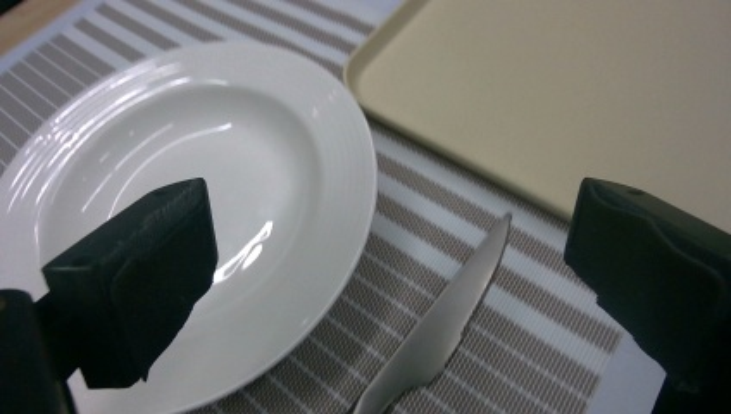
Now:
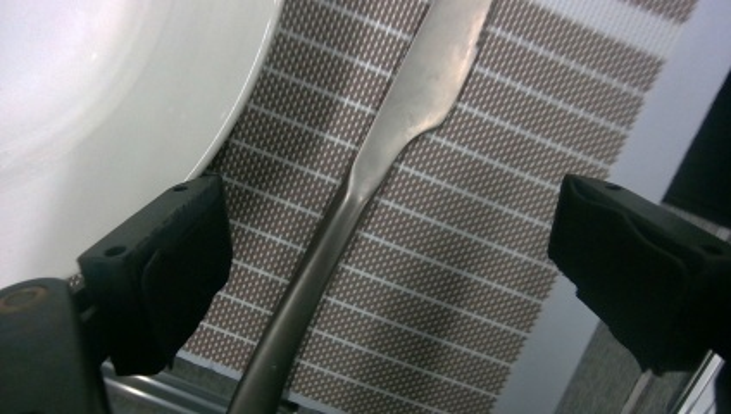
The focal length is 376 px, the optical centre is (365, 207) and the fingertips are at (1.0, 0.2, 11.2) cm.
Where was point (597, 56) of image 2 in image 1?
[549, 361]
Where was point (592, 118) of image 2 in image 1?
[554, 412]
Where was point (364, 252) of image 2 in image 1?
out of view
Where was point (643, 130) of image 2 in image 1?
out of view
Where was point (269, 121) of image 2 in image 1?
[316, 349]
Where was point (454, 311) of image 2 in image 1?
out of view
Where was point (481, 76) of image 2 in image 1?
[464, 356]
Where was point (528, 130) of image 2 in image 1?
[503, 410]
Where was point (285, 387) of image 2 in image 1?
out of view
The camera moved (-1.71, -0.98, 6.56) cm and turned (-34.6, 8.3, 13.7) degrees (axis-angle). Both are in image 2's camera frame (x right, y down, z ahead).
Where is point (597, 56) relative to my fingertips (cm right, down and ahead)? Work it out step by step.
In image 1: (549, 361)
Lens distortion: small
Corrected for the turn = (549, 361) rotated by (34.6, -8.3, -13.7) degrees = (483, 87)
Shift in x = 483 − 597 = -114 px
Pixels from centre = 483 − 365 = 118 px
Depth = (focal length × move right − pixels from centre × move ahead) / shift = (376 × (-1.71) − 118 × 6.56) / (-114) = (-642.96 − 774.08) / (-114) = -1417.04 / (-114) = 12.4 cm
Right of the camera = (x − centre x) × depth / focal length = (597 − 365) × 12.4 / 376 = 7.7 cm
Down from the camera = (y − centre y) × depth / focal length = (56 − 207) × 12.4 / 376 = -5.0 cm
Offset = (right, down, depth) − fingertips = (7.7, -5.0, 12.4) − (1.0, 0.2, 11.2) = (6.7, -5.2, 1.2) cm
Between the fingers? no
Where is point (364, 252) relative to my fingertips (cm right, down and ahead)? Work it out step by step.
In image 1: out of view, so can't triangulate
Depth by eye ≈ 13.5 cm
Right of the camera = (x − centre x) × depth / focal length = (364 − 365) × 13.5 / 376 = 0.0 cm
Down from the camera = (y − centre y) × depth / focal length = (252 − 207) × 13.5 / 376 = 1.6 cm
Offset = (right, down, depth) − fingertips = (0.0, 1.6, 13.5) − (1.0, 0.2, 11.2) = (-1.0, 1.4, 2.3) cm
Between the fingers? no
